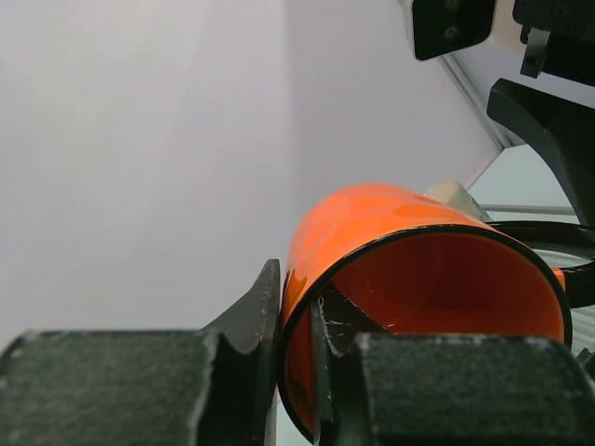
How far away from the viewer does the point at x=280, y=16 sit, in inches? Approx. 29.7 in.
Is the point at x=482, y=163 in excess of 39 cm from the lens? Yes.
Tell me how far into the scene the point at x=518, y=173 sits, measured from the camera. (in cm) Approx. 78.3 cm.
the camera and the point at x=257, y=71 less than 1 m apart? Yes.
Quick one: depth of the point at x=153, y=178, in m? Approx. 0.689 m.
